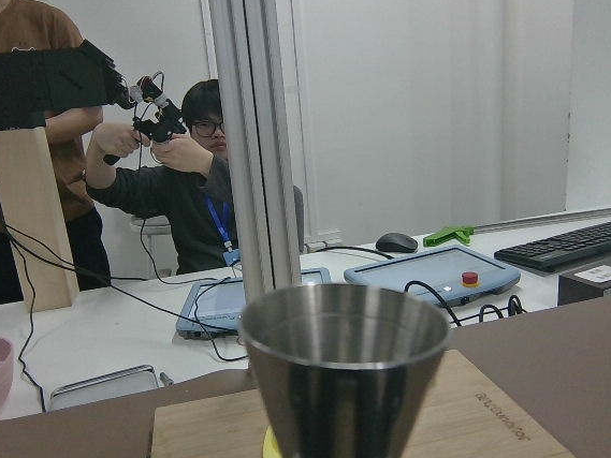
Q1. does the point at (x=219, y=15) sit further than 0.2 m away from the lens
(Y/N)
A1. Y

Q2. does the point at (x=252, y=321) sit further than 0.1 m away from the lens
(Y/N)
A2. Y

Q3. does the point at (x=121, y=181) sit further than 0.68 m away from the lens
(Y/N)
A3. Y

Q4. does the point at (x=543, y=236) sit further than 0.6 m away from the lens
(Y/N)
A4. Y

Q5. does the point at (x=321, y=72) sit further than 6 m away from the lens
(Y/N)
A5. N

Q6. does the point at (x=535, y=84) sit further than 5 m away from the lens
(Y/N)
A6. N

